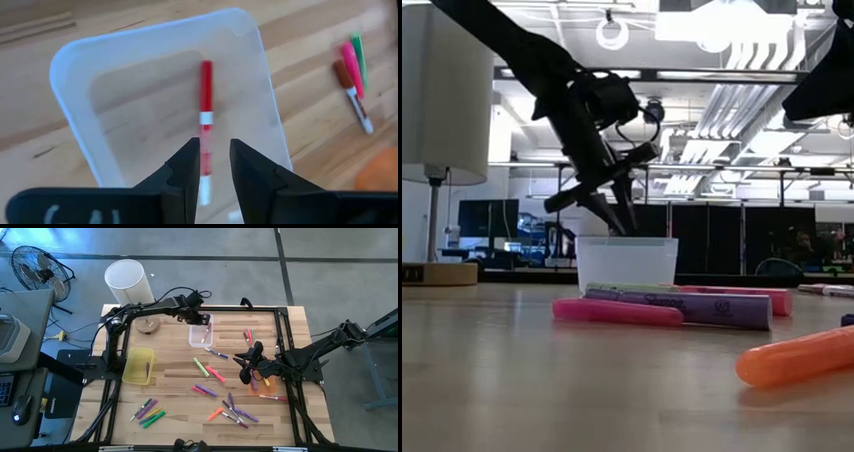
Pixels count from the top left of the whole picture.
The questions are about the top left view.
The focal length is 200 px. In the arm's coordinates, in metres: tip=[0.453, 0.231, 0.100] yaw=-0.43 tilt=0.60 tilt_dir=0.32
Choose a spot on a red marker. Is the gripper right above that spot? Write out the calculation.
Red marker: at (206, 118)
Where the gripper would land: (174, 139)
Offset right in the image: about 0.029 m
Offset up in the image: about 0.019 m
Image right, in the arm's axes = (cos(yaw), sin(yaw)) = (cos(-0.43), sin(-0.43)) = (0.909, -0.417)
Image up, in the arm's axes = (-sin(yaw), cos(yaw)) = (0.417, 0.909)
Move = offset right * image right + offset up * image up = 0.029 * (0.909, -0.417) + 0.019 * (0.417, 0.909) = (0.034, 0.005) m
Target = tip + move = (0.453, 0.231) + (0.034, 0.005) = (0.487, 0.236) m
Length of the move = sqrt(0.034^2 + 0.005^2) = 0.034 m
Lined up (within 0.02 m)? 0.034 >= 0.02, so no
